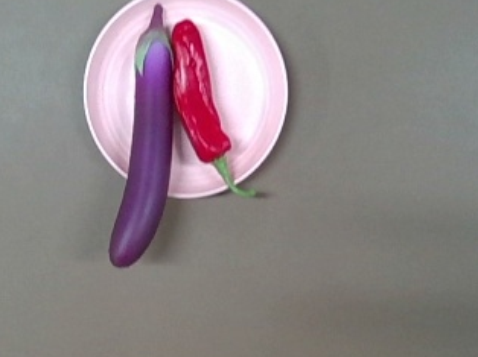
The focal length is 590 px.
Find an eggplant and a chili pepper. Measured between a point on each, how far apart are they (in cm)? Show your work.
Eggplant: at (149, 163), depth ≈ 54.7 cm
Chili pepper: at (194, 82), depth ≈ 55.1 cm
Difference across the image ≈ 8.6 cm
Depth difference = 55.1 - 54.7 = 0.4 cm
Straight-line distance = sqrt(difference across the image^2 + depth difference^2) = sqrt(8.6^2 + 0.4^2) = 8.6 cm
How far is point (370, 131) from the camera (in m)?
0.588
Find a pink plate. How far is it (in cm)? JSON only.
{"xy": [247, 67], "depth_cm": 57.5}
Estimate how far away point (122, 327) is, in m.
0.646
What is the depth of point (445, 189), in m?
0.594
